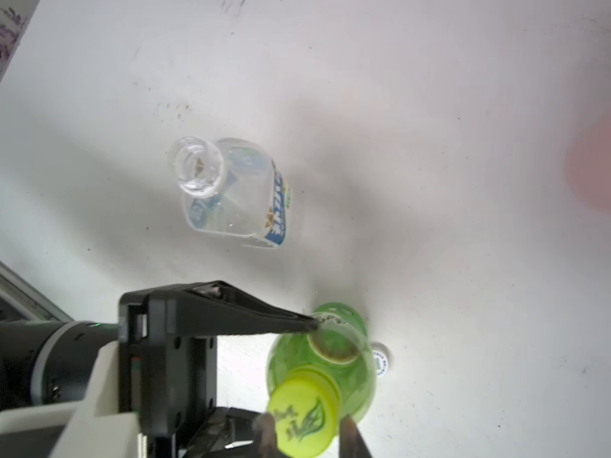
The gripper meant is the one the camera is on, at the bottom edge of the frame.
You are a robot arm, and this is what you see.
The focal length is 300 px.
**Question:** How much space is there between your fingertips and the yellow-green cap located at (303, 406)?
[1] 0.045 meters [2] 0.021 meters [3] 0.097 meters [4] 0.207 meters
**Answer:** 2

